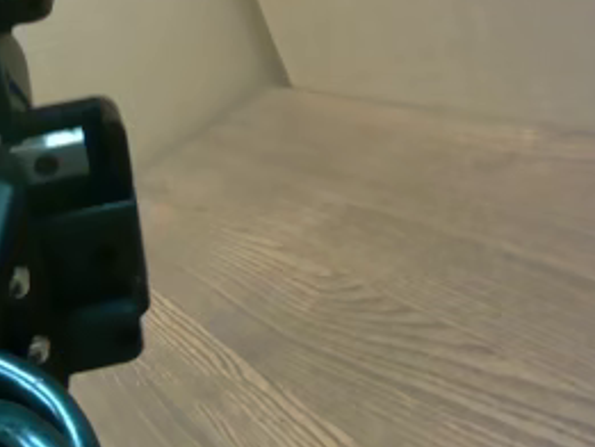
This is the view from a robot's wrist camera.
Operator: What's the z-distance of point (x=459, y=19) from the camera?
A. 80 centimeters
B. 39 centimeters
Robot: A
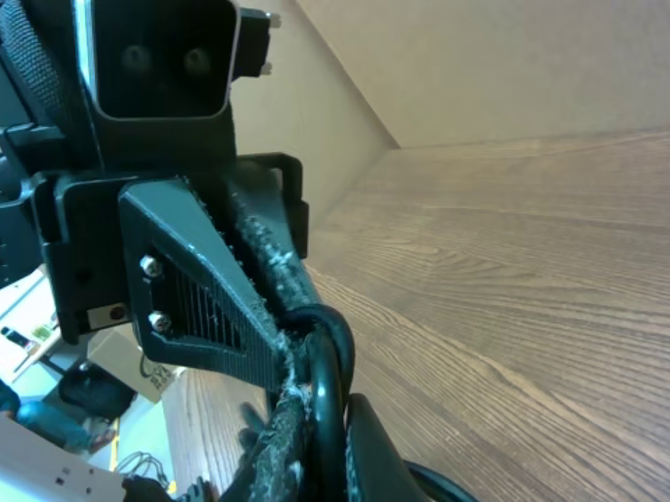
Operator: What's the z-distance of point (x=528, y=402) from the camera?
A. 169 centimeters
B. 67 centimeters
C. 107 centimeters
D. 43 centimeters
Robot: D
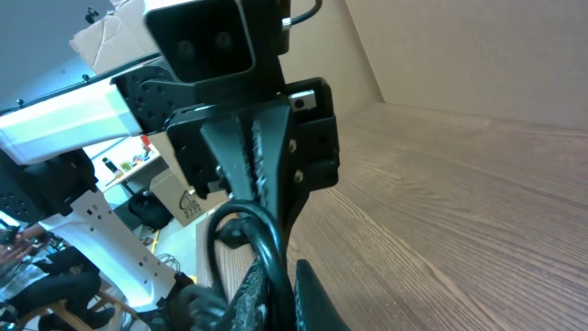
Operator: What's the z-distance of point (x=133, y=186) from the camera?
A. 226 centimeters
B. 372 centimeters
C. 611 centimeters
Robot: B
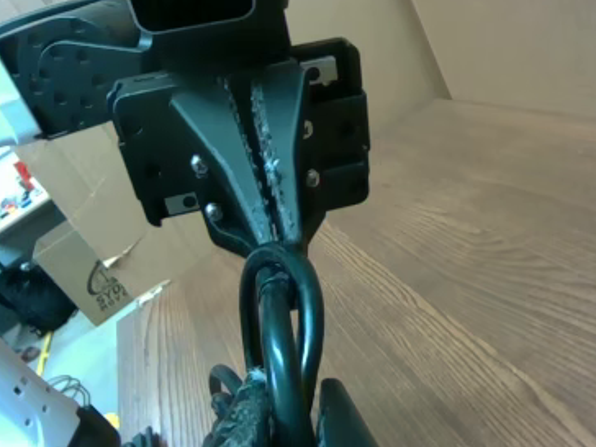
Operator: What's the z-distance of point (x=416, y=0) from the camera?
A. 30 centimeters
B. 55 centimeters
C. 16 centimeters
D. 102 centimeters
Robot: D
